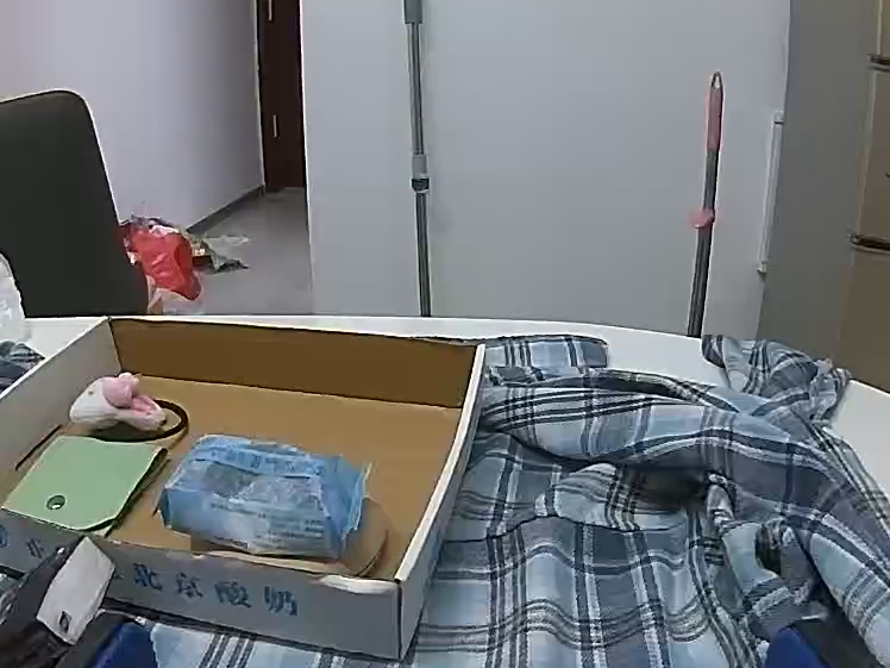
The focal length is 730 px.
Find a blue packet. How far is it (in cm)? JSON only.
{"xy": [268, 499], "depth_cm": 26.9}
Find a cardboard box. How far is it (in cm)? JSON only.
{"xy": [387, 403], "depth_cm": 40.8}
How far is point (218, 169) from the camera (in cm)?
358.4
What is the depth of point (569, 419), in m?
0.36
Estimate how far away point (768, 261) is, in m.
1.36
